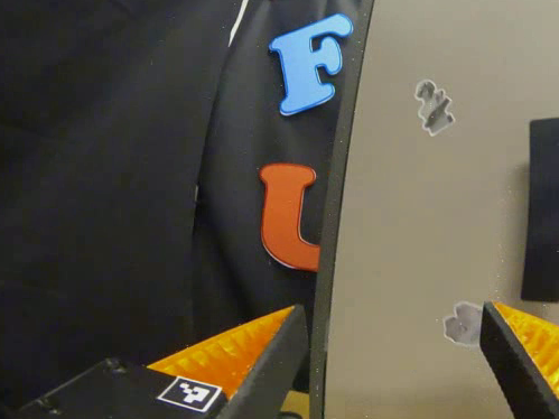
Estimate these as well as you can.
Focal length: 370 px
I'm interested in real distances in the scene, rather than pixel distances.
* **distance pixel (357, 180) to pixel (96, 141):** 22.9 in
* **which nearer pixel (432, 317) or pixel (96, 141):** Pixel (432, 317)
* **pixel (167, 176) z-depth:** 33.6 in
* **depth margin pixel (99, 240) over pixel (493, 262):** 17.1 in
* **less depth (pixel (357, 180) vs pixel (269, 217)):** Pixel (357, 180)
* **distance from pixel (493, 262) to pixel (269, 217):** 28.3 in
